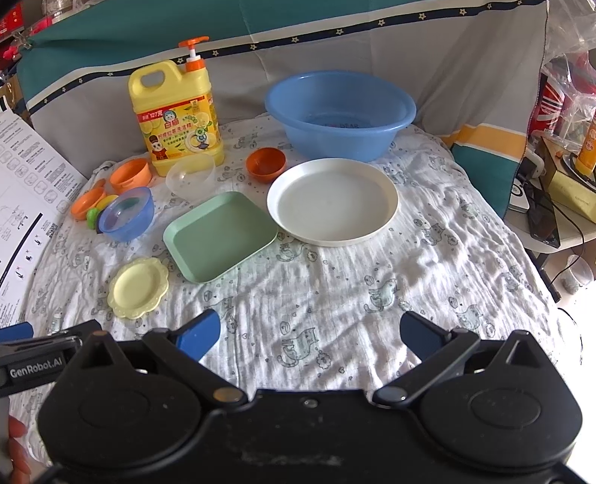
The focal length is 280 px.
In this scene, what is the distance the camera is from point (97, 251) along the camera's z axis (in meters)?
0.387

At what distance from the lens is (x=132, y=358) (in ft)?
0.249

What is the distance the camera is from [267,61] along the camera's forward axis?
1.715ft

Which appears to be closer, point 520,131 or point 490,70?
point 520,131

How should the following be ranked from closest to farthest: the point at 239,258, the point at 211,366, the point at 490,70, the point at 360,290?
the point at 211,366 < the point at 360,290 < the point at 239,258 < the point at 490,70

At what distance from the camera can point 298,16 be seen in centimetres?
41.7

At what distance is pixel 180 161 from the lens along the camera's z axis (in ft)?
1.511

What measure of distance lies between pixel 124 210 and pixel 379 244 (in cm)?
41.6

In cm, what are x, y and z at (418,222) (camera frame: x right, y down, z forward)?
(16.9, -2.8, 36.7)

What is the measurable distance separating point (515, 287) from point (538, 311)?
49mm

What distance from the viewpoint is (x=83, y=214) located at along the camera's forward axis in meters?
0.441

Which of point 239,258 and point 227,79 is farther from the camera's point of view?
point 227,79

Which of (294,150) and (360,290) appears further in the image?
(294,150)

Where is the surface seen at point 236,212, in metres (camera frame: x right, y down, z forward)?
(-0.093, -0.044, 0.413)

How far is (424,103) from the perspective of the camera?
54.5 cm

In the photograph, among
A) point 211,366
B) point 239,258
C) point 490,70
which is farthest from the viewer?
point 490,70

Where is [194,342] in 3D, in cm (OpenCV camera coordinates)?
(-4.1, 3.9, 9.9)

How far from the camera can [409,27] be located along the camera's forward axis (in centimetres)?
41.8

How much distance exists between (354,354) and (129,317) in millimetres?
270

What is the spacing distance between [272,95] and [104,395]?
20.58 inches

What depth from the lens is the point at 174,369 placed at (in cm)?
6.4

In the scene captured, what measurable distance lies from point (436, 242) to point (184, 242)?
1.156 ft

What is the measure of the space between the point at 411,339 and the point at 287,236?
0.275m
